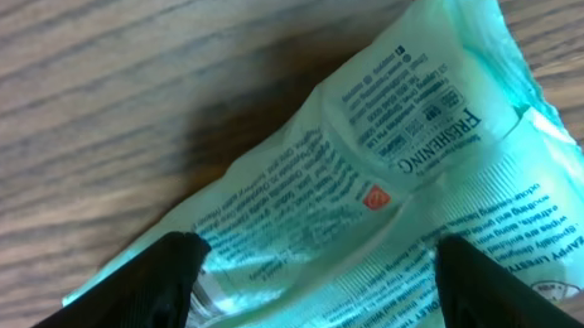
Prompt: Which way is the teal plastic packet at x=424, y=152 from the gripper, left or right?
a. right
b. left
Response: a

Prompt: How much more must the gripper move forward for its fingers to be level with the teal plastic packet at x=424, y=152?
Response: 1.2 centimetres

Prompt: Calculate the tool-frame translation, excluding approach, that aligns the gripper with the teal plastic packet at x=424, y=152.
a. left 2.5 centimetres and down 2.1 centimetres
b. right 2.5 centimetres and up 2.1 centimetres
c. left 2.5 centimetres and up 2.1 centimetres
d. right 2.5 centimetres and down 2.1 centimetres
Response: b

